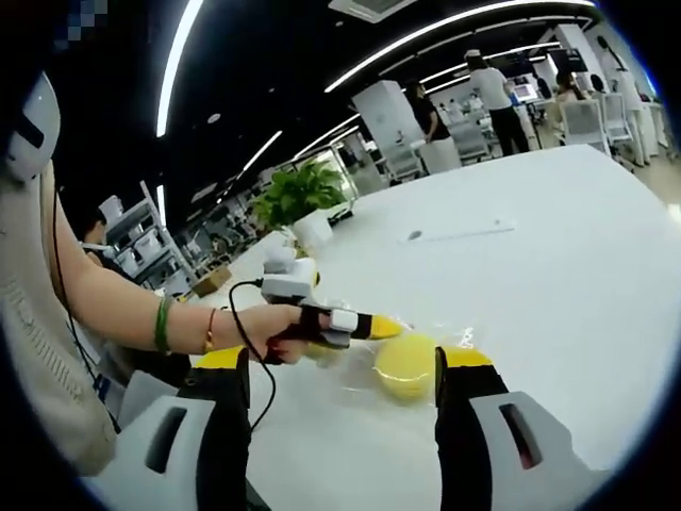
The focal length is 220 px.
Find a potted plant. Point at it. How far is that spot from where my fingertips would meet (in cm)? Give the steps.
Where the fingertips would meet: at (361, 343), depth ≈ 12.8 cm
Potted plant: at (292, 202), depth ≈ 73.5 cm
Ahead = object depth - fingertip depth = 73.5 - 12.8 = 60.7 cm
Right of the fingertips ≈ -18.2 cm
Down from the fingertips ≈ -22.1 cm
Distance = sqrt(ahead^2 + right^2 + down^2) = sqrt(60.7^2 + (-18.2)^2 + (-22.1)^2) = 67.1 cm
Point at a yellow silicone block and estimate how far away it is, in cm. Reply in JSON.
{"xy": [405, 361], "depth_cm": 21.5}
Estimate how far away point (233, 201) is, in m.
5.312
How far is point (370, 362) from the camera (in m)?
0.281
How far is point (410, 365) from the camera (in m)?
0.208
